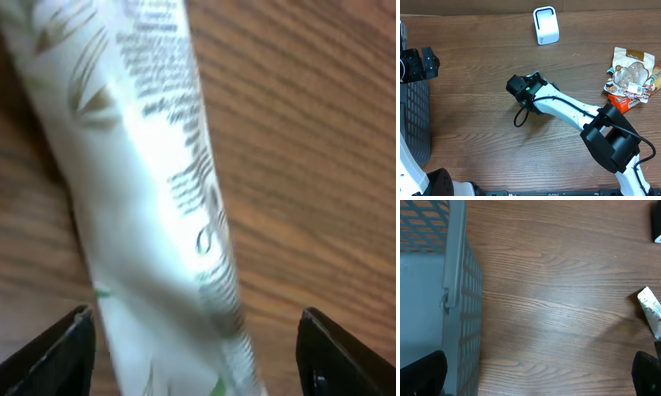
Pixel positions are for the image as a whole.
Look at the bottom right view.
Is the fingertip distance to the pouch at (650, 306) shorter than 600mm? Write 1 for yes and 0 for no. 1
